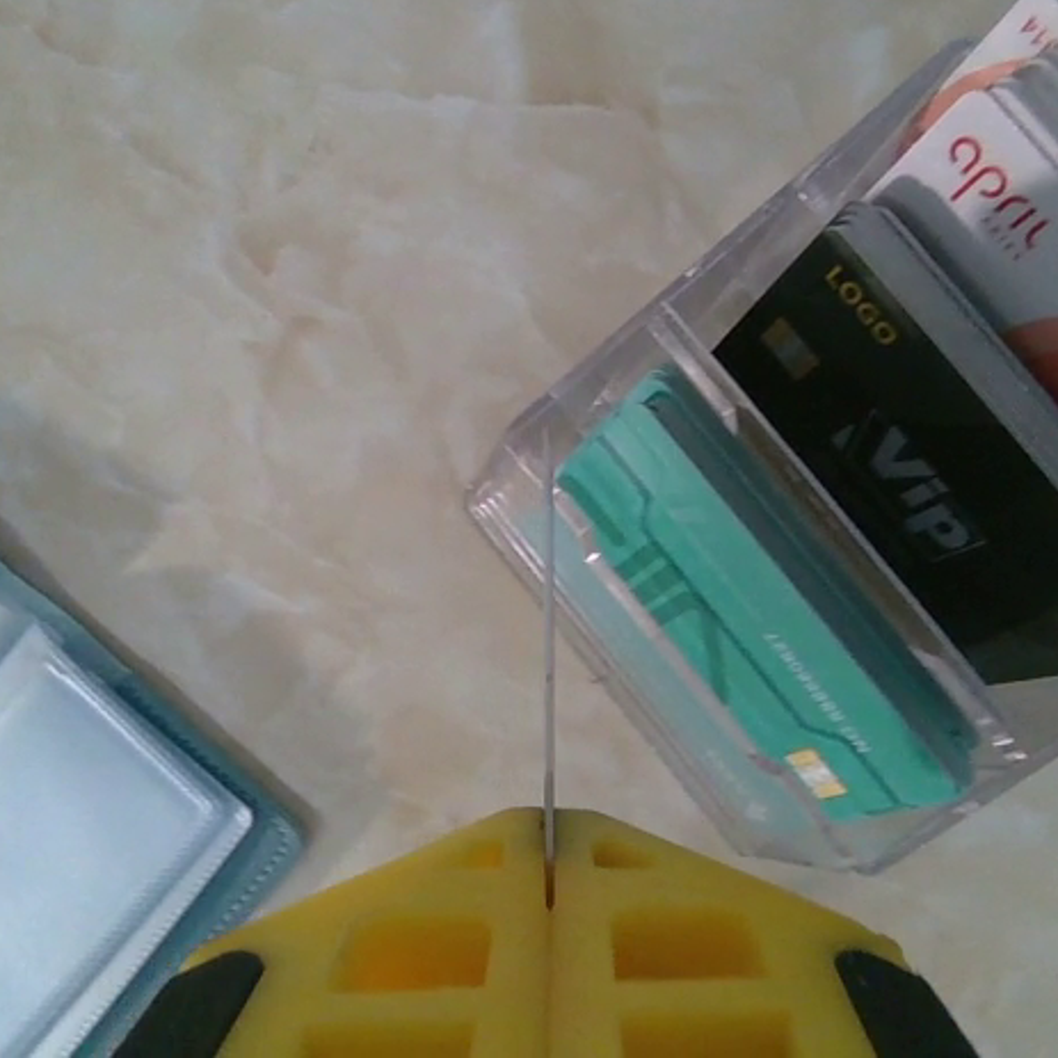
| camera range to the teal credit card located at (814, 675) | 15.9 centimeters |
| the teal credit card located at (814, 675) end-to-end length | 8.7 centimeters |
